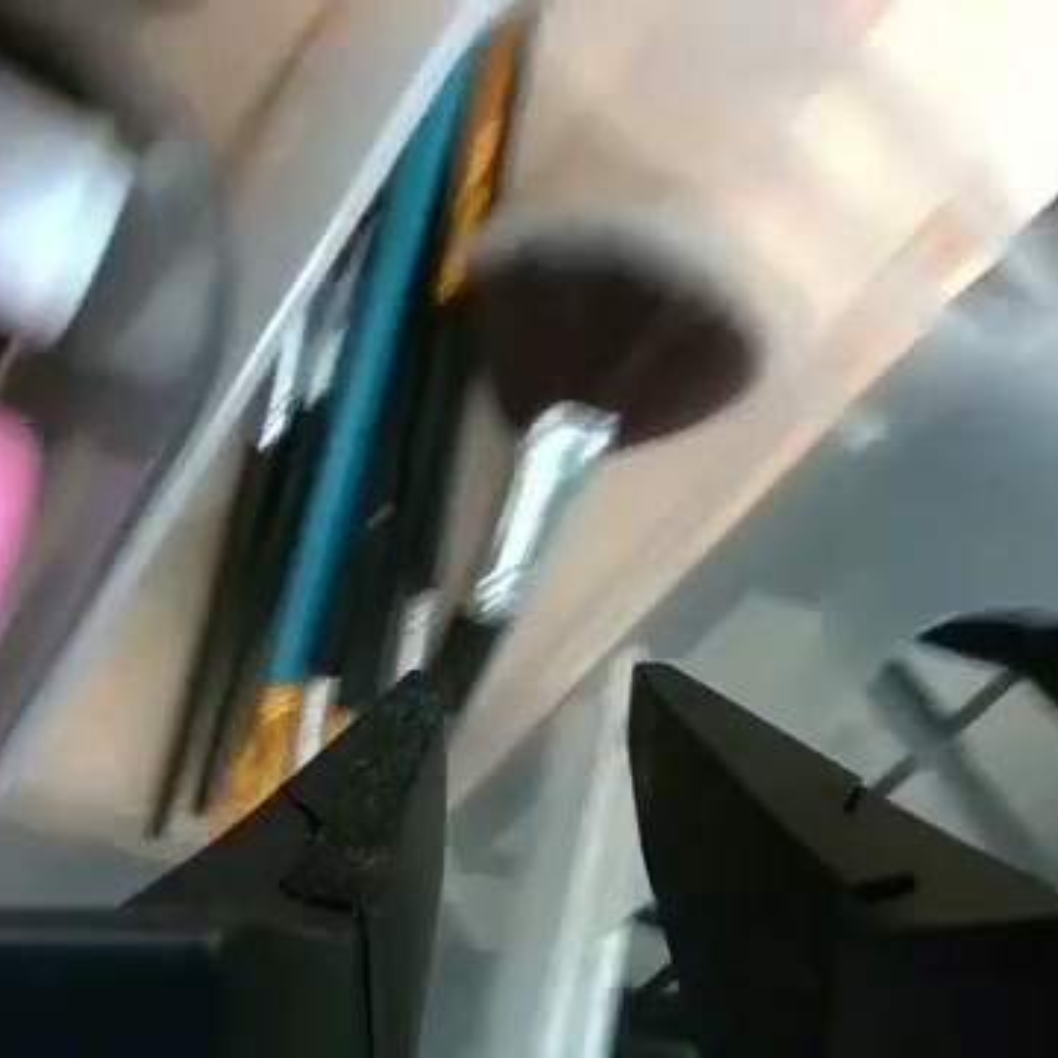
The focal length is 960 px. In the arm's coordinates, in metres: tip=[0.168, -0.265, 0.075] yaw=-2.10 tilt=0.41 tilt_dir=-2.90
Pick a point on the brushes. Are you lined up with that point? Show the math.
Brushes: at (357, 468)
Going straight down, the gripper lands at: (387, 401)
Error right in the image ≈ -0.006 m
Error up in the image ≈ -0.012 m
Image right, in the arm's axes = (cos(yaw), sin(yaw)) = (cos(-2.10), sin(-2.10)) = (-0.505, -0.863)
Image up, in the arm's axes = (-sin(yaw), cos(yaw)) = (0.863, -0.505)
Move = error right × image right + error up × image up = -0.006 × (-0.505, -0.863) + (-0.012) × (0.863, -0.505) = (-0.007, 0.011) m
Goal = tip + move = (0.168, -0.265) + (-0.007, 0.011) = (0.161, -0.254) m
Distance to move = √((-0.007)² + 0.011²) = 0.013 m
Lined up (within 0.02 m)? 0.013 < 0.02, so yes
